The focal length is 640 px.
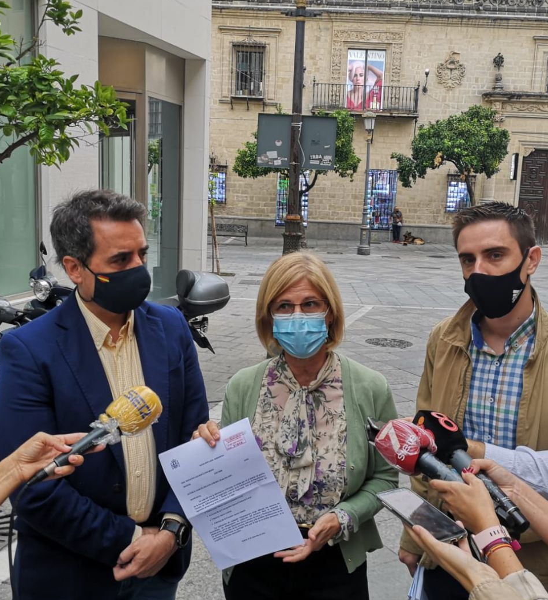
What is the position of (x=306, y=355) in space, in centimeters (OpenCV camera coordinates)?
(11, 19, 218)

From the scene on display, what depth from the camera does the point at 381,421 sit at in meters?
2.19

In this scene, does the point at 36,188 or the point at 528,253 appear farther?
the point at 36,188

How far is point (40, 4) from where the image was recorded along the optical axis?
6869 millimetres

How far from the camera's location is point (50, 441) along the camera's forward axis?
1.56 m

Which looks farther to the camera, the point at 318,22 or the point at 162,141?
the point at 318,22

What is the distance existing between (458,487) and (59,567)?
1.22 metres

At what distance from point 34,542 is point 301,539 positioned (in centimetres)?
81

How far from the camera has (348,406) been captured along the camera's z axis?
7.13 feet

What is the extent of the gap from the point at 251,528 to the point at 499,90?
28943 millimetres

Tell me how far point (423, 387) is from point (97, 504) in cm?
124

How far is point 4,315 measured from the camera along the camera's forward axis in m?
4.84

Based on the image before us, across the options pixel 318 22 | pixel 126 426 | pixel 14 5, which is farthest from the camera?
pixel 318 22

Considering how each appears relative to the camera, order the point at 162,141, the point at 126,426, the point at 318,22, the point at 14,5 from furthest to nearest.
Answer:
the point at 318,22 > the point at 162,141 > the point at 14,5 > the point at 126,426

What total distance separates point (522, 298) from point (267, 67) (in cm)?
2752

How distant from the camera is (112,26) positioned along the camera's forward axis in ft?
27.6

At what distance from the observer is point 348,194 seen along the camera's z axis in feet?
93.8

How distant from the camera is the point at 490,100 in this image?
2771 centimetres

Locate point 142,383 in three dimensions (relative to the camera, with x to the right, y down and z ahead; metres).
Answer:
(-0.42, 0.27, 2.05)

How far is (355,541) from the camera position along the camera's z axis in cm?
213

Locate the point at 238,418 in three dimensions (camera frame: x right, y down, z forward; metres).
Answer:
(-0.12, 0.42, 2.24)

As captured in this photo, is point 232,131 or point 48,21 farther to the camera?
point 232,131

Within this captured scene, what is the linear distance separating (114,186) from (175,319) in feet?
26.8
